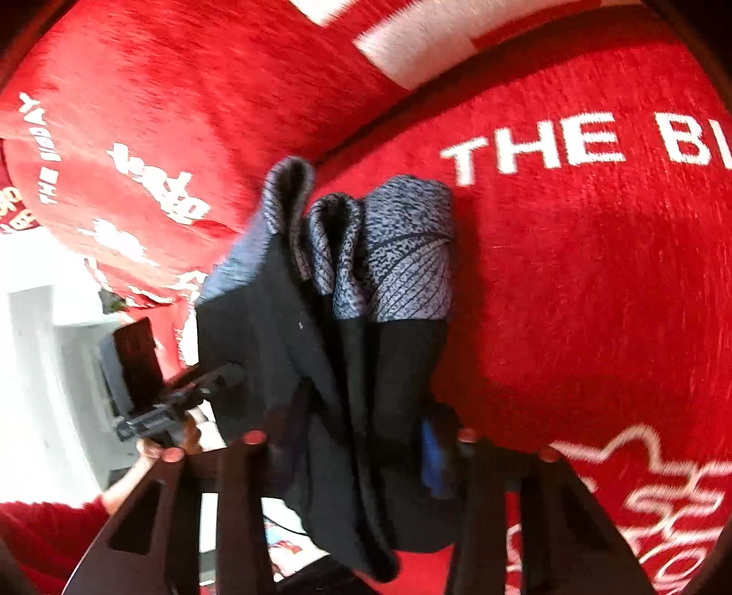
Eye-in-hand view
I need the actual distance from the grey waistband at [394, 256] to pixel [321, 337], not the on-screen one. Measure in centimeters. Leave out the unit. 4
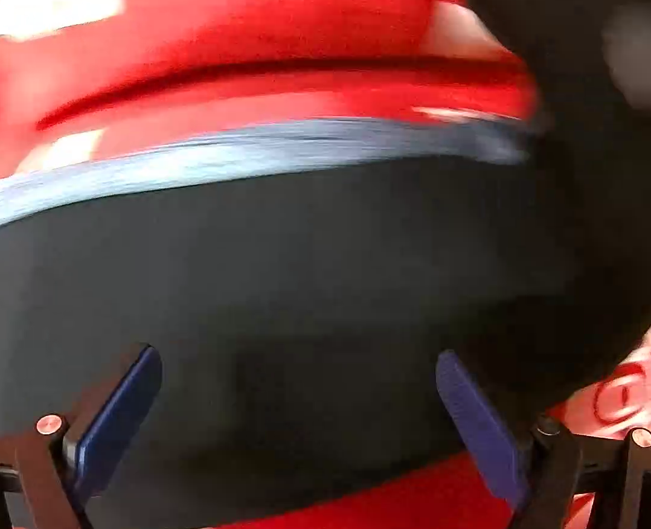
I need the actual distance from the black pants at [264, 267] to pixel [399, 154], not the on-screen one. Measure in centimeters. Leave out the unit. 10
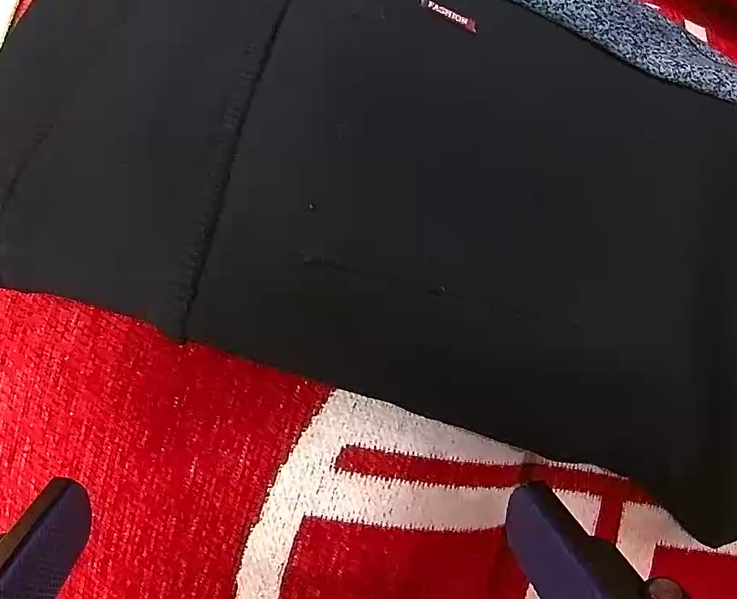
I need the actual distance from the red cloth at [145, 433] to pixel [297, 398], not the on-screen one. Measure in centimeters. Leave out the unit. 5
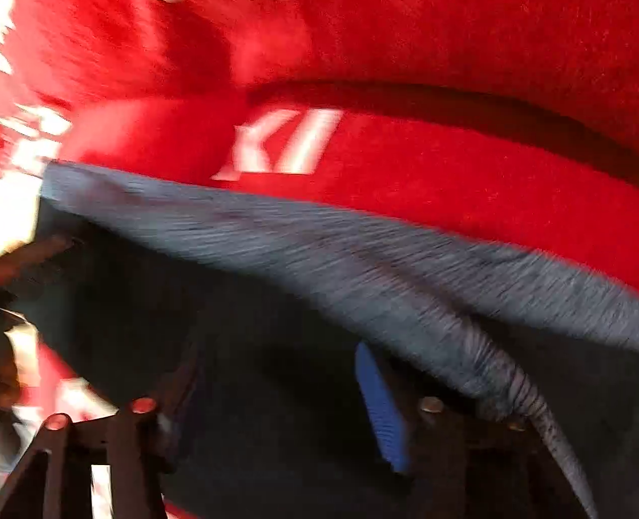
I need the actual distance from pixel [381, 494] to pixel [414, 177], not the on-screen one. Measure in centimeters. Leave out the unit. 15
